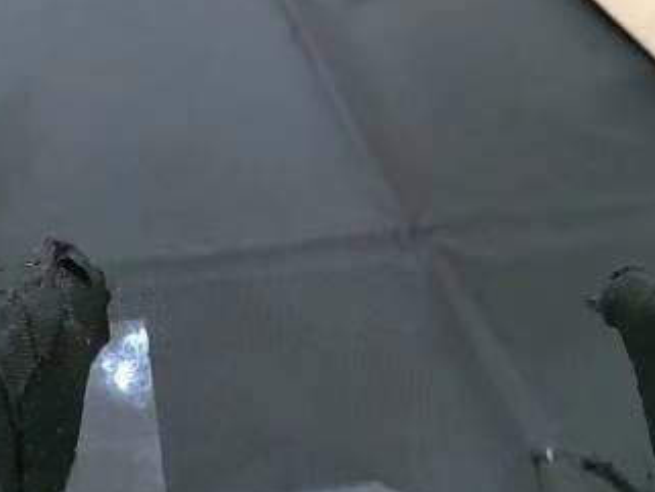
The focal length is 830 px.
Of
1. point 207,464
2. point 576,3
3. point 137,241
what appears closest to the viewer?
point 207,464

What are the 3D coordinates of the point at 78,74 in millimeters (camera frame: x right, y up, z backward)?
(-97, 67, -319)

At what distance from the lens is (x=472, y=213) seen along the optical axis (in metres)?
0.28

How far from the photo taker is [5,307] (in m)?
0.08

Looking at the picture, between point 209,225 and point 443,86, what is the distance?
0.13 metres

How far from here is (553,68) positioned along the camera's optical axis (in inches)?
13.95

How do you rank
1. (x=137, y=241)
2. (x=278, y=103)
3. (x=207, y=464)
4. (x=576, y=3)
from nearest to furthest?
(x=207, y=464) < (x=137, y=241) < (x=278, y=103) < (x=576, y=3)

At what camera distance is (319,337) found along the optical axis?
226 millimetres

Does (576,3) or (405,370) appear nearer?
(405,370)

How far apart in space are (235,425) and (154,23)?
216 mm

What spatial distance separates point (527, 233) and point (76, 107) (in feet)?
0.55

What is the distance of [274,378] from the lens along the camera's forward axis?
21.3 centimetres

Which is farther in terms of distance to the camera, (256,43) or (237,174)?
(256,43)

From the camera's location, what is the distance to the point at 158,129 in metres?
0.30

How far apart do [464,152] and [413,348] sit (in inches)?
4.02

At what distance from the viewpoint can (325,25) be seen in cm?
36.7

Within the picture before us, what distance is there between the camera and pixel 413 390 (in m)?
0.21

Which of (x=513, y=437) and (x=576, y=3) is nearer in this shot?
(x=513, y=437)

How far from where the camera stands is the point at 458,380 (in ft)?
0.71

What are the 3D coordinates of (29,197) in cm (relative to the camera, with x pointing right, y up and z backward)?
(-9.4, 1.5, -26.0)

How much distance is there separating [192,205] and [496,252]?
9.6cm

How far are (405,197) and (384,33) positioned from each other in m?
0.12

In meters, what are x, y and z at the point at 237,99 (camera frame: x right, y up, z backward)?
(-0.035, 0.056, -0.317)
